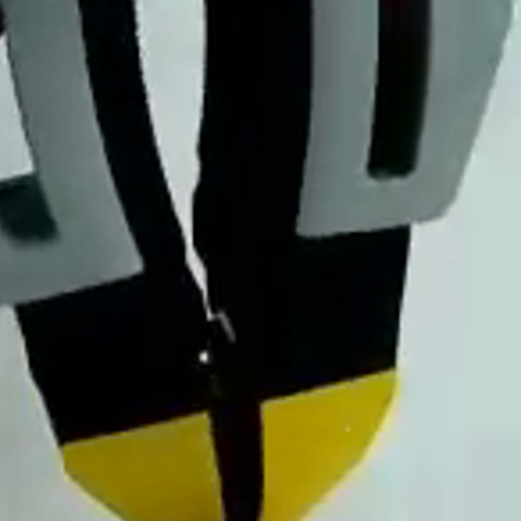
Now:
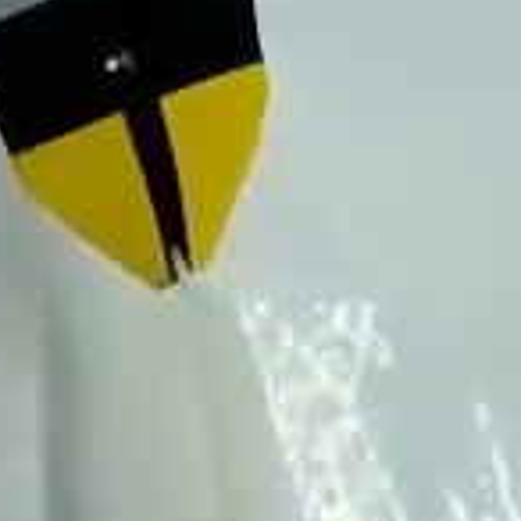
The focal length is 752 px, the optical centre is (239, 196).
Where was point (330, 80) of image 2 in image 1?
hidden
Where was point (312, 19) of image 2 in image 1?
hidden
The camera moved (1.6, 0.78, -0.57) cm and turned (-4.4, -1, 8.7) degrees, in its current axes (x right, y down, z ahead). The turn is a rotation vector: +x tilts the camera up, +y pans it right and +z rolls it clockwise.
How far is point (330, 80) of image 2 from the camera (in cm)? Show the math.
Same point in image 1: hidden, so can't triangulate
Depth by eye ≈ 27.9 cm
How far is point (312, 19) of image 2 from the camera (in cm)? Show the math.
Same point in image 1: hidden, so can't triangulate
Depth by eye ≈ 29.9 cm
